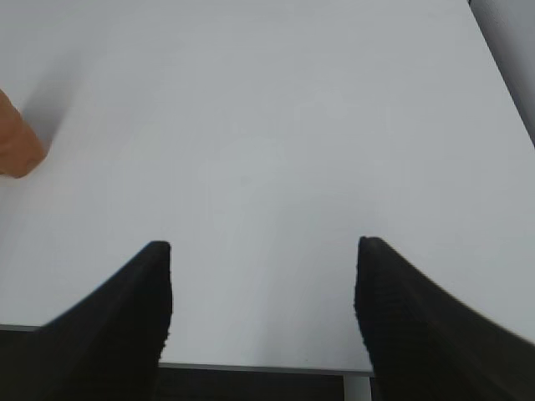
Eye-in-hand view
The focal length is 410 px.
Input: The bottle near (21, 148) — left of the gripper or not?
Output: Yes
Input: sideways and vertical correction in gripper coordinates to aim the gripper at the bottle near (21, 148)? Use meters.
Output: 0.250 meters left / 0.071 meters down
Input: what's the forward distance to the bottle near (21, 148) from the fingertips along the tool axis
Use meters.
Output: About 0.319 meters
